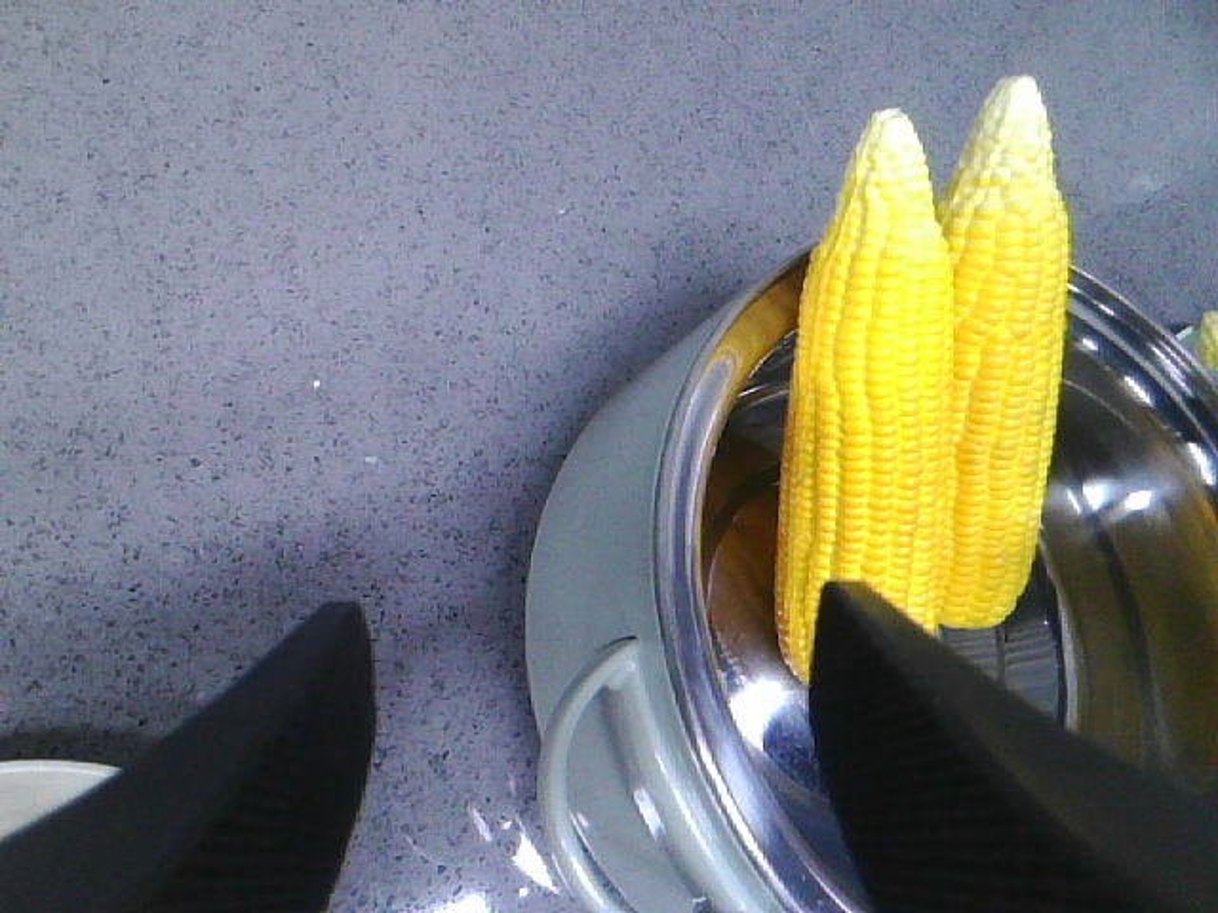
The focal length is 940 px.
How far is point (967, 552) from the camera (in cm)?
30.6
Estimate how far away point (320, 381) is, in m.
0.365
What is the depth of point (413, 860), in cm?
31.8
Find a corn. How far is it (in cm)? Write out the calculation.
Position in the image: (864, 446)
Edges: (793, 392), (947, 400)
Size in pixels = √((947 - 793)² + (400 - 392)²) = 154 px
Real size ≈ 4.3 cm
Distance from the camera = focal length × real size / size in pixels = 940 × 4.3 / 154 = 26.2 cm
